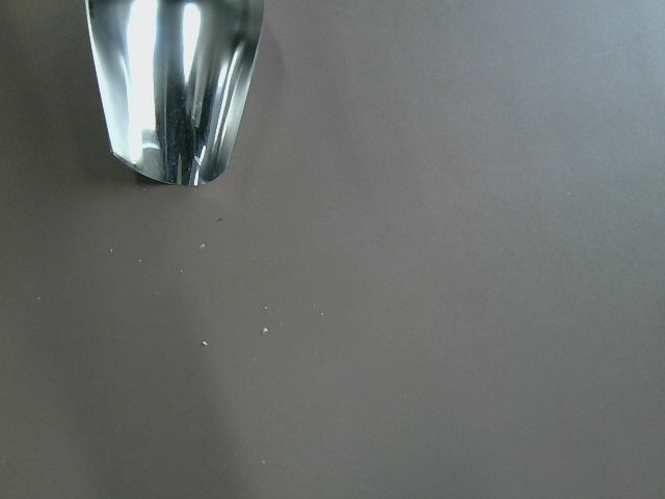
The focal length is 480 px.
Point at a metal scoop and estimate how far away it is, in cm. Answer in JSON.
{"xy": [174, 59], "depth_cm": 27.6}
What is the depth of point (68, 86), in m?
0.297
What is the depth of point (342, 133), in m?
0.310
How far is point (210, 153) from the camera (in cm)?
28.5
